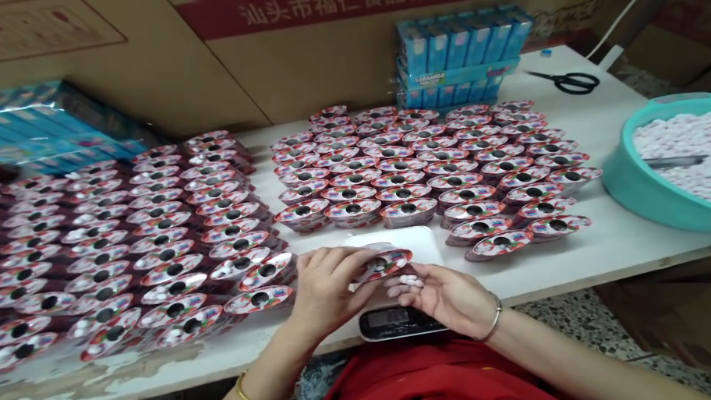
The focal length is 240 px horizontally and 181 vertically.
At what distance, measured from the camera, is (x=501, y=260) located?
34.5 centimetres

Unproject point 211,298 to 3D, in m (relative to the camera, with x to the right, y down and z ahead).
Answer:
(-0.201, 0.188, 0.359)

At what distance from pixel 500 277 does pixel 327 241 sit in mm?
289

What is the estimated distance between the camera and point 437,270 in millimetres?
247

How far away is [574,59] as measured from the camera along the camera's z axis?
0.600 m

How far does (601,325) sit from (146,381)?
1297 millimetres

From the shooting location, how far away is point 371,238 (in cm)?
39.2

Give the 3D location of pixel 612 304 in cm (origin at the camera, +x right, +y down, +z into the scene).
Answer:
(96.2, 51.8, 72.2)

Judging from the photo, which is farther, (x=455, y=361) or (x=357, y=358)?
(x=357, y=358)

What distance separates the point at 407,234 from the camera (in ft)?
1.211

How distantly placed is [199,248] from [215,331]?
168mm

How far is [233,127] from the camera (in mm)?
656

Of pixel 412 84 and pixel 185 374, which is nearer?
pixel 185 374

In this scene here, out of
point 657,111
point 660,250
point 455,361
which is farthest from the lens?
point 657,111

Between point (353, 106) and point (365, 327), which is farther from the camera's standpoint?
point (353, 106)

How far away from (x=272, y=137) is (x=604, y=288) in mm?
1283

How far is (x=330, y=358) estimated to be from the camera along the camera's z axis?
1.202 feet

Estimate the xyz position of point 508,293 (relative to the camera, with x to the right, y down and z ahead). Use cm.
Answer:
(22.5, 18.2, 31.0)

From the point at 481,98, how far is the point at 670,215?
44.0 cm

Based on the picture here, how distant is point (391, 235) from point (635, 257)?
38.4cm

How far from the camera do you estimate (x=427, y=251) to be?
13.59 inches

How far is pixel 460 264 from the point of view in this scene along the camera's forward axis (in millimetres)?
351

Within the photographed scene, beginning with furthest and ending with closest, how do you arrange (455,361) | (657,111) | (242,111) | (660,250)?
(242,111) > (657,111) > (660,250) > (455,361)
